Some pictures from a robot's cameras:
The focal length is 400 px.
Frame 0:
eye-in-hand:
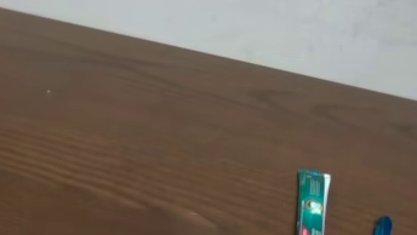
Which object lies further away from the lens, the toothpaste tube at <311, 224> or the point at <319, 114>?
The point at <319, 114>
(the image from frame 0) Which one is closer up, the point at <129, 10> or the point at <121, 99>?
The point at <121, 99>
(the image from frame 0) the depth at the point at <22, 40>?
Approximately 58.3 centimeters
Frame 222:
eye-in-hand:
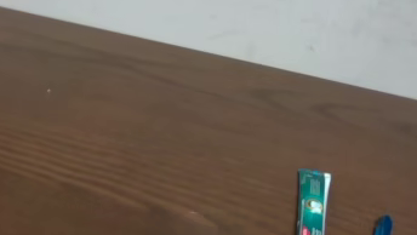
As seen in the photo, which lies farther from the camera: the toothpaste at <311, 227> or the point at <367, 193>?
The point at <367, 193>
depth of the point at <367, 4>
Approximately 53.8 centimeters
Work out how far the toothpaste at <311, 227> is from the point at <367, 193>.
Approximately 11.1 centimeters
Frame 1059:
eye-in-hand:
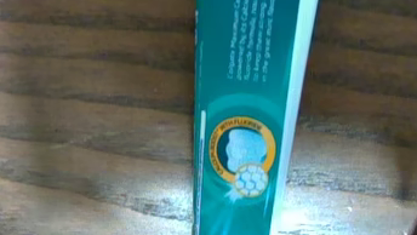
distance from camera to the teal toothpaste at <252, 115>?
Approximately 8.3 centimeters
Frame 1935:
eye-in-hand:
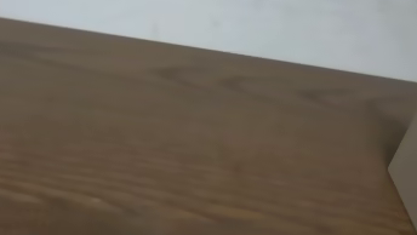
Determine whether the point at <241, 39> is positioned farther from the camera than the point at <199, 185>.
Yes
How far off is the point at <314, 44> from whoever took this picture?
Approximately 60.5 centimeters
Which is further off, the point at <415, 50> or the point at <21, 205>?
The point at <415, 50>
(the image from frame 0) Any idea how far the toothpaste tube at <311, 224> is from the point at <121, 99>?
Approximately 27.2 centimeters
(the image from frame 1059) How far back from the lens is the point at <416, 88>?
Approximately 9.7 centimeters
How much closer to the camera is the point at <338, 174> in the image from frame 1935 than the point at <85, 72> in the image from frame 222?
12.1 centimeters
